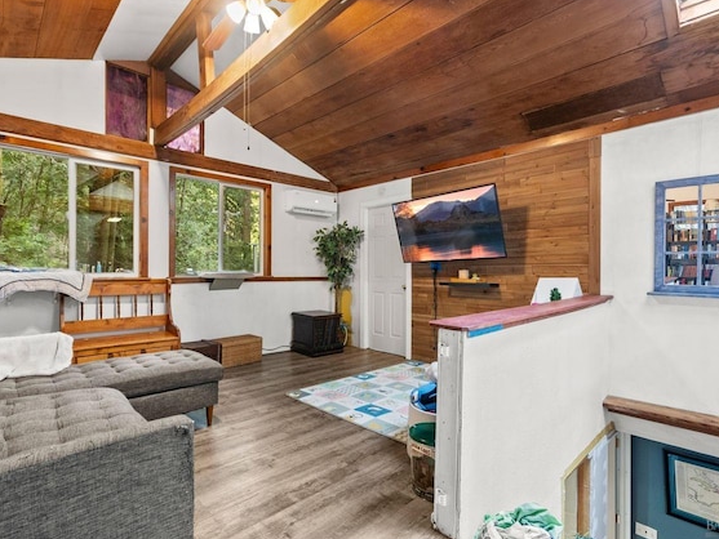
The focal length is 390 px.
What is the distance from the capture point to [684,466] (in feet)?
11.6

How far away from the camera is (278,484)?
2.11 m

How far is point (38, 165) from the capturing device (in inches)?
143

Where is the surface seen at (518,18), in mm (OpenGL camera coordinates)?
(1147, 1820, -2872)

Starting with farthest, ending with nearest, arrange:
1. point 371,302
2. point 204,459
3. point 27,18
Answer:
point 371,302, point 27,18, point 204,459

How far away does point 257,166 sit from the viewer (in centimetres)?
517

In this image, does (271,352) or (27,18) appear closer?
(27,18)

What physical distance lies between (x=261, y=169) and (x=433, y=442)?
4.25 m

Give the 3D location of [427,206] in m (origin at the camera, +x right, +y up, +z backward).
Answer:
(0.77, 0.71, -4.43)

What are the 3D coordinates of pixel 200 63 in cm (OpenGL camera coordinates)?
(-140, 181, -338)

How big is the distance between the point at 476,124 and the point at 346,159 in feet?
6.23

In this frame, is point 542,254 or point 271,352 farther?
point 271,352

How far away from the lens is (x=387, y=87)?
3849mm

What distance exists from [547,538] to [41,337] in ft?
10.6

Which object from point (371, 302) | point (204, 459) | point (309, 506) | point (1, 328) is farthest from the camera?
point (371, 302)

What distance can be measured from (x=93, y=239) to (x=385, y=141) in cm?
339

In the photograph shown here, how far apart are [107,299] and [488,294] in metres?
4.07

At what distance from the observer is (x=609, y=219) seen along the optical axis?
353 centimetres

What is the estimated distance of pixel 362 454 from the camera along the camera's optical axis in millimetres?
2486

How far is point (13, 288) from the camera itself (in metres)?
3.23

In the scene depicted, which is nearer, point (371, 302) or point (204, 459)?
point (204, 459)

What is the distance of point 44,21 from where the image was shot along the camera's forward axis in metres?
2.91

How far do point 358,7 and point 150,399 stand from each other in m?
3.38
